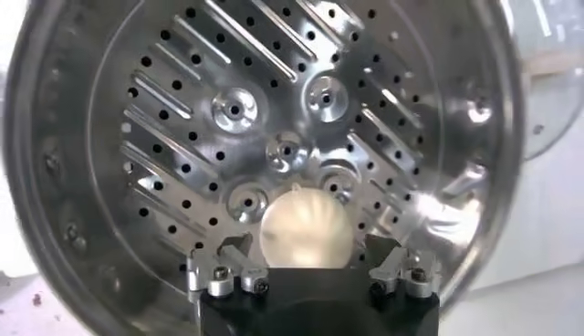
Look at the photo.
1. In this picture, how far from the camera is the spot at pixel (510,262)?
53.6 centimeters
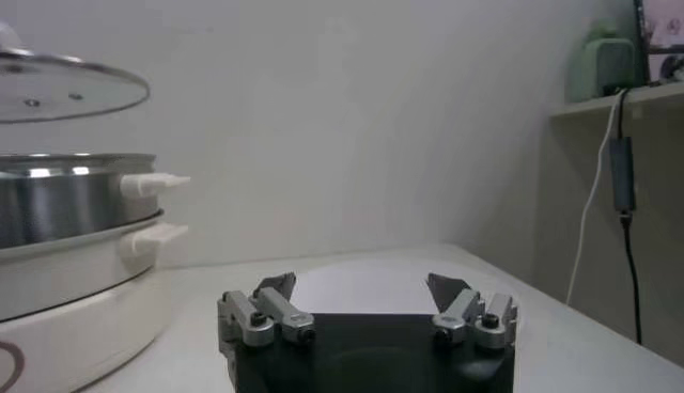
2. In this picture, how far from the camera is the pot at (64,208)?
30.2 centimeters
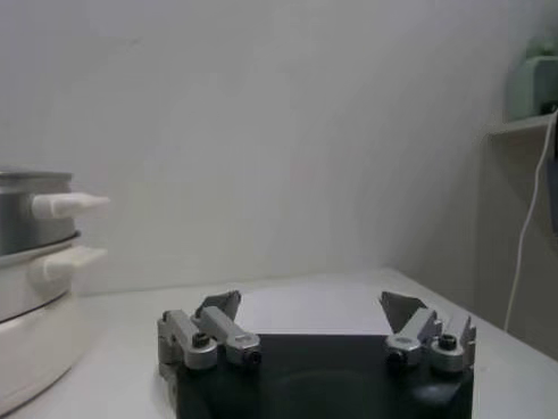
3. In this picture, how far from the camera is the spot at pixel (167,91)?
69.8 centimeters
